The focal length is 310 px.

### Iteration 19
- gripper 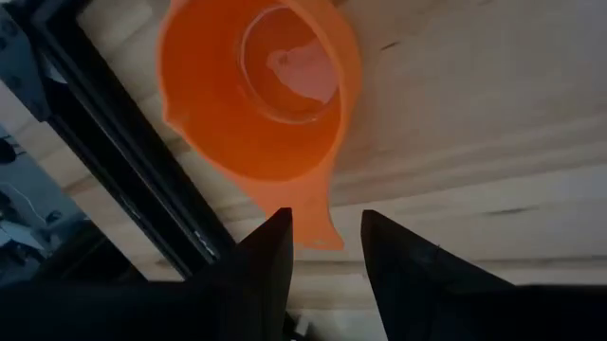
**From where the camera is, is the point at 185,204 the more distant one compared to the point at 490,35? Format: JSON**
{"result": true}

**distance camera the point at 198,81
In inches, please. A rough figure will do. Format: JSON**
{"result_in": 6}

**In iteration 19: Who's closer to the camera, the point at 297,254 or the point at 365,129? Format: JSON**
{"result": "point at 365,129"}

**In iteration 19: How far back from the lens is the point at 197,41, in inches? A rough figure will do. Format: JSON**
{"result_in": 5}


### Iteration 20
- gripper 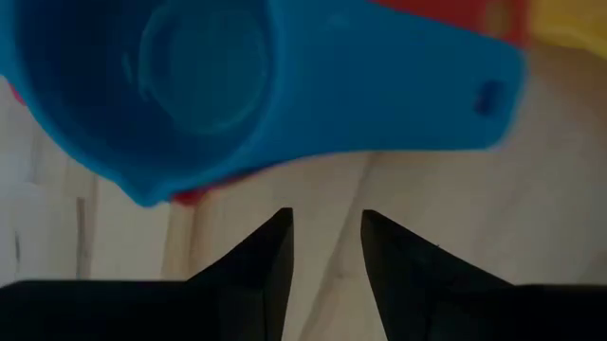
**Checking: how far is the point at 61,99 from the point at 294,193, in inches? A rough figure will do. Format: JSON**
{"result_in": 4}

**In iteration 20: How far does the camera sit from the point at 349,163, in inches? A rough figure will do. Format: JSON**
{"result_in": 6}

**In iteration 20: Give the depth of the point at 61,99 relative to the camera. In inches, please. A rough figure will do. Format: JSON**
{"result_in": 3}

